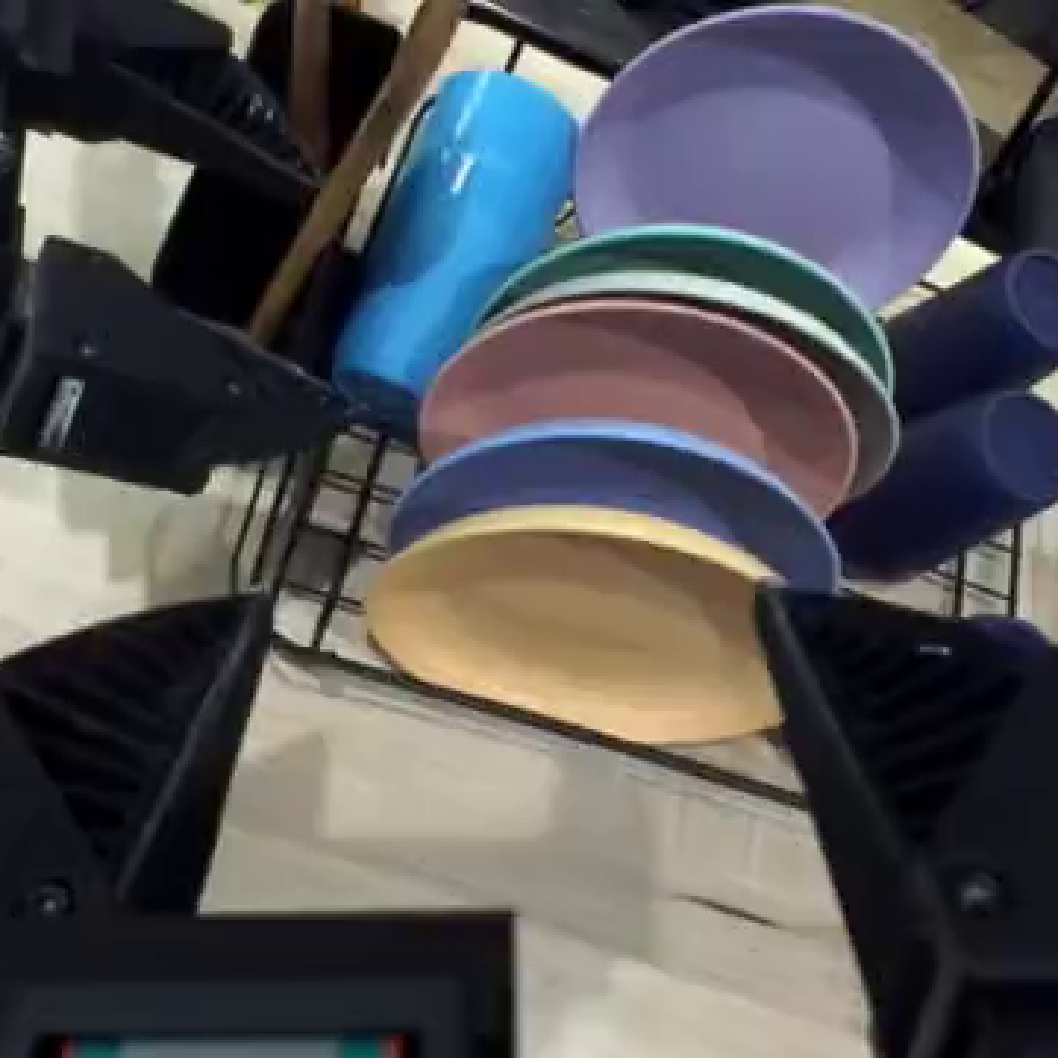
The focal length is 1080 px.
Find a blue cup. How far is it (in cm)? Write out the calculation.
Location: (468, 221)
Endpoints: (386, 422), (526, 83)
Apparent size = sqrt((526 - 386)^2 + (422 - 83)^2) = 367 px
Actual size ≈ 16.0 cm
Distance = focal length * actual size / apparent size = 1080 * 16.0 / 367 = 47.1 cm
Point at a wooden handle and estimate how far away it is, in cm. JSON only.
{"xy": [280, 298], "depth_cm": 38.4}
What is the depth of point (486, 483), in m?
0.391
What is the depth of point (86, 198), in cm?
49.9
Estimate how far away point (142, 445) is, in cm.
29.5
